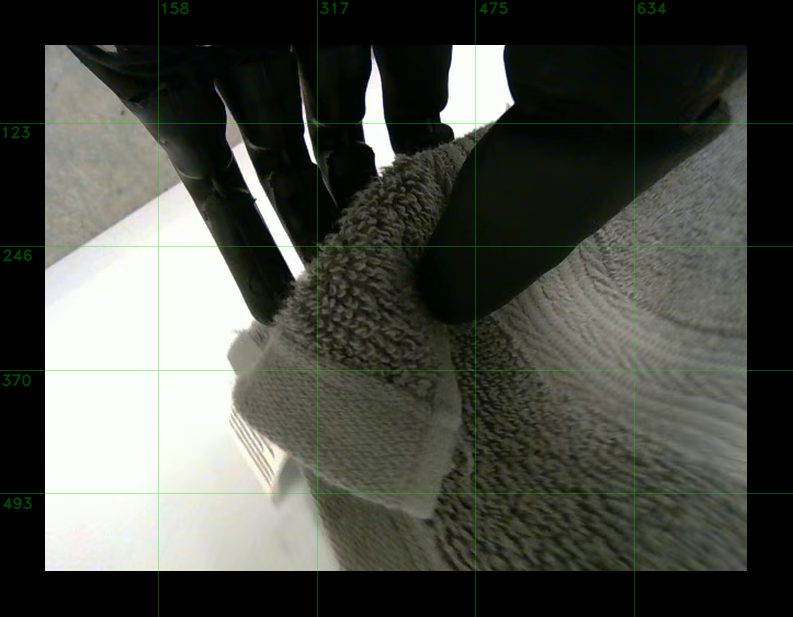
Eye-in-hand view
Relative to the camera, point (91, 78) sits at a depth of 49.9 cm.
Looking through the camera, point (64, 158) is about 51.3 cm away.
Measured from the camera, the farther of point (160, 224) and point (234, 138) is point (234, 138).
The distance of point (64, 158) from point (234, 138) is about 20.0 cm.
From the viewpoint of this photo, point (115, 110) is 52.1 cm away.
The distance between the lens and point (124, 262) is 45.8 cm.
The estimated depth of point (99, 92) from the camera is 50.6 cm.
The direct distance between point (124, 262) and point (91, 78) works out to 23.3 cm.
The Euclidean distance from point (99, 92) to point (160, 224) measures 17.8 cm.
